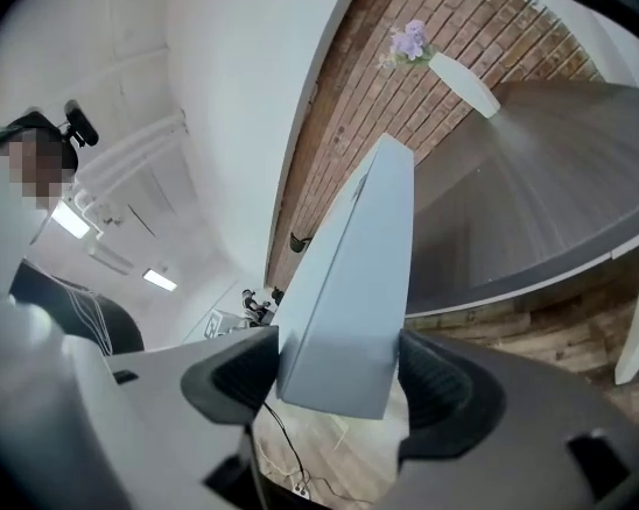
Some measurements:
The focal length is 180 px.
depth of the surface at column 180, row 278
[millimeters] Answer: 3841 millimeters.
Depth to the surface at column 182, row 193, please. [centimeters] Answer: 238.3 centimeters.
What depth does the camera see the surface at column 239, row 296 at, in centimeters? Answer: 447.1 centimeters.
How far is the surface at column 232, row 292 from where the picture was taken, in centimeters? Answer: 445.6 centimeters.
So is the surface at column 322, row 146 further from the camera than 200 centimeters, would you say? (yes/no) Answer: No.
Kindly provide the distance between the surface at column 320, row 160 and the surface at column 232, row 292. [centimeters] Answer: 441.9 centimeters.
